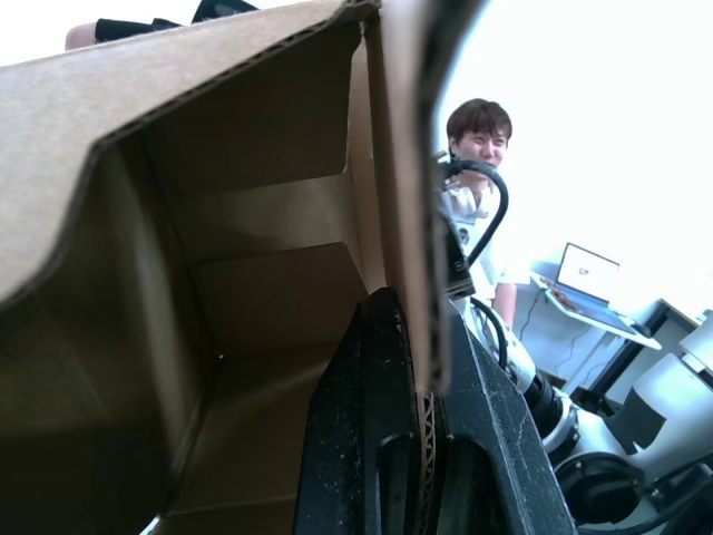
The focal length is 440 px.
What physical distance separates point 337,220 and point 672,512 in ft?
1.04

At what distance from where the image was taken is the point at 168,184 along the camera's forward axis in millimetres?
144

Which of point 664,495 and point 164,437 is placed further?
point 664,495

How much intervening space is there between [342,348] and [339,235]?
0.369 feet

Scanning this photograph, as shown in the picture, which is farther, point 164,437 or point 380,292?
point 164,437

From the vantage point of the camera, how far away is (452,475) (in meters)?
0.06

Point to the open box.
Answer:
(224,291)

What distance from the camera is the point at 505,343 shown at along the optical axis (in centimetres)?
31.1

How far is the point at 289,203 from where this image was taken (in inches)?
6.73

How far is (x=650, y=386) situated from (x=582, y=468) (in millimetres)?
85

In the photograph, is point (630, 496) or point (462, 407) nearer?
point (462, 407)

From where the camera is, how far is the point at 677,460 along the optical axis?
1.006 ft

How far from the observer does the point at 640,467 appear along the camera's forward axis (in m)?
0.32

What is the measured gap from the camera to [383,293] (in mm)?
88

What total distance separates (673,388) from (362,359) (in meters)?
0.34

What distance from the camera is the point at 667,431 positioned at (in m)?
0.31

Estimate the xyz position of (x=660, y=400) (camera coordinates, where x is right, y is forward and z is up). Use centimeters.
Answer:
(22.3, 31.9, -9.8)

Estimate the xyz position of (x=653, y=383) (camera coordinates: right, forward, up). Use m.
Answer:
(0.226, 0.332, -0.089)
